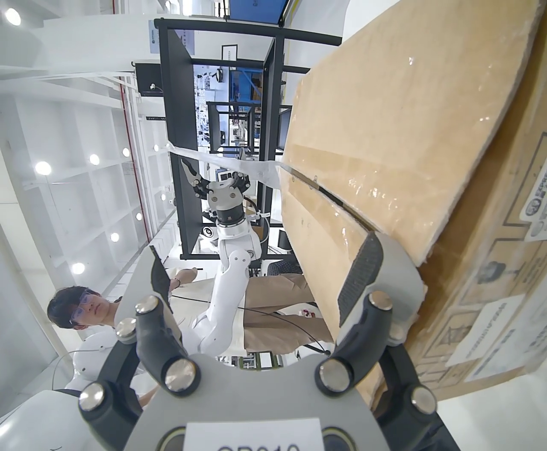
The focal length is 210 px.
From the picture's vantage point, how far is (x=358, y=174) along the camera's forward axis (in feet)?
0.404

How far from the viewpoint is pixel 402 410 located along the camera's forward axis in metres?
0.058

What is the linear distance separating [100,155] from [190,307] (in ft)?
15.952

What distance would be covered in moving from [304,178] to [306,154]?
0.026m

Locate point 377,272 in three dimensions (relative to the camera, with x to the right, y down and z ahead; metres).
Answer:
(0.041, 0.018, 0.077)

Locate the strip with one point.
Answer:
(227, 161)

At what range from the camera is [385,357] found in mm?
76

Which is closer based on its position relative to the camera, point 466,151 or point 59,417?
point 466,151

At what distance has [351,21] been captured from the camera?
0.439 meters

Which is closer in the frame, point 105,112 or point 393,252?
point 393,252

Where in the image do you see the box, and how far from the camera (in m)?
(405, 150), 0.088 m

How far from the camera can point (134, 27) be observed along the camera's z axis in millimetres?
2553

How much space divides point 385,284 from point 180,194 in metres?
0.724

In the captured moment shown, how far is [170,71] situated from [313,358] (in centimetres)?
76.6

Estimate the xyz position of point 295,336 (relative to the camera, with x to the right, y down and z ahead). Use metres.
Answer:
(0.114, 0.480, 0.889)

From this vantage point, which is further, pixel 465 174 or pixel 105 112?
pixel 105 112

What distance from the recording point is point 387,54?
0.339 ft

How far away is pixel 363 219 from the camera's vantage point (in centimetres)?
11.9

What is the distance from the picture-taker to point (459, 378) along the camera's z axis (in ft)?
0.385
